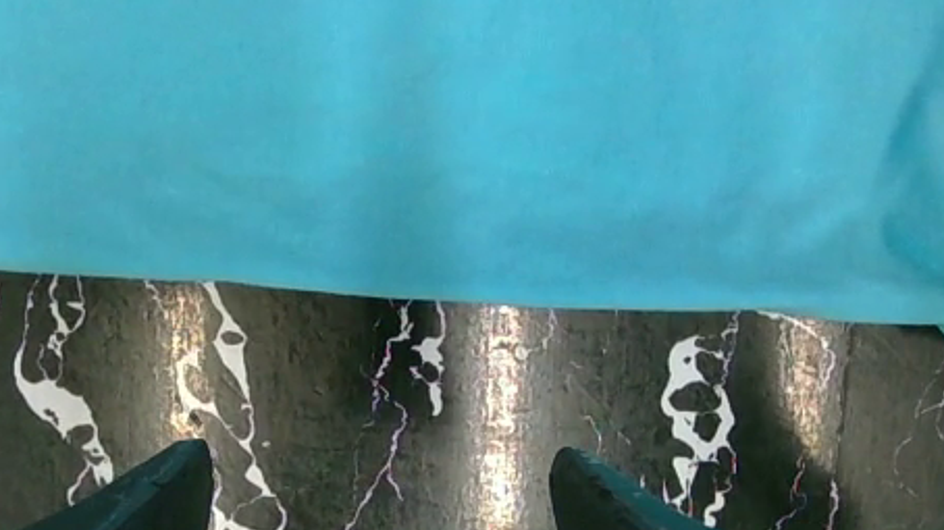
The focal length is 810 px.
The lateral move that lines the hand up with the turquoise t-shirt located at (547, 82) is 51 millimetres right.
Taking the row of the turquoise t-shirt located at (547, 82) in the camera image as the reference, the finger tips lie below it.
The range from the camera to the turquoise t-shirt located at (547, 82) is 260 millimetres.
